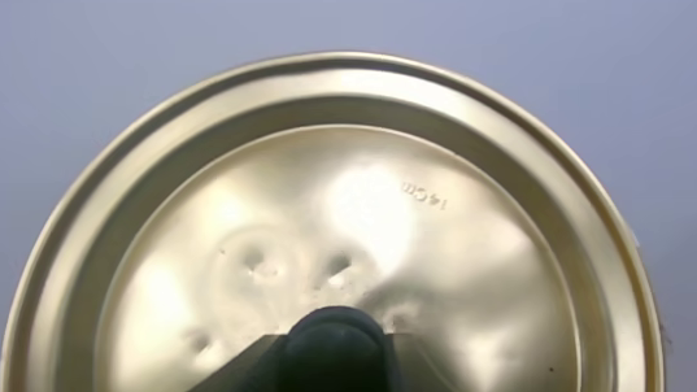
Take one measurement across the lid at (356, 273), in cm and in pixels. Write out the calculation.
Physical size ≈ 16.1 cm
Opposite edges: (37, 246), (651, 299)
Size in pixels = √((651 − 37)² + (299 − 246)²) = 616 px
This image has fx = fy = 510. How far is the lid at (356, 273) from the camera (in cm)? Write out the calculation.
Depth = focal length × physical size ÷ size in pixels = 510 × 16.1 ÷ 616 = 13.3 cm
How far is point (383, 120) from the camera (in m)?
0.14
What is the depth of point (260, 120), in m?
0.14
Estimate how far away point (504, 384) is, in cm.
13.9
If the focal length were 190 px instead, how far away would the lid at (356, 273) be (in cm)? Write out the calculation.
Depth = focal length × physical size ÷ size in pixels = 190 × 16.1 ÷ 616 = 5.0 cm
